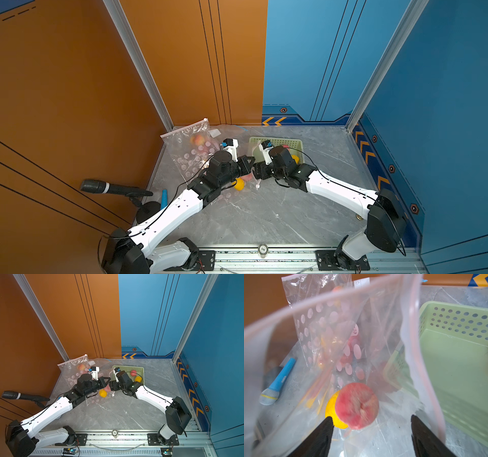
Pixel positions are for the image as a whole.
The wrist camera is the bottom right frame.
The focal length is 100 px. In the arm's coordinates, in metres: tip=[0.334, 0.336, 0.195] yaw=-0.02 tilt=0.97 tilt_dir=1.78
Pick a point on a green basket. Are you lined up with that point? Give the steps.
Green basket: pixel (466, 352)
Going straight down, the gripper lands at: (395, 420)
Gap right in the picture ≈ 0.182 m
Gap up in the picture ≈ 0.137 m
Picture right, in the arm's axes = (cos(yaw), sin(yaw)) = (cos(-0.02), sin(-0.02)) = (1.000, -0.020)
Picture up, in the arm's axes = (-sin(yaw), cos(yaw)) = (0.020, 1.000)
Move = gap right × picture right + gap up × picture up = 0.182 × (1.000, -0.020) + 0.137 × (0.020, 1.000) = (0.185, 0.133) m
New position = tip + move = (0.334, 0.336) + (0.185, 0.133) = (0.519, 0.469) m
Length of the move = √(0.185² + 0.133²) = 0.228 m
Lined up (within 0.02 m)? 0.228 ≥ 0.02, so no
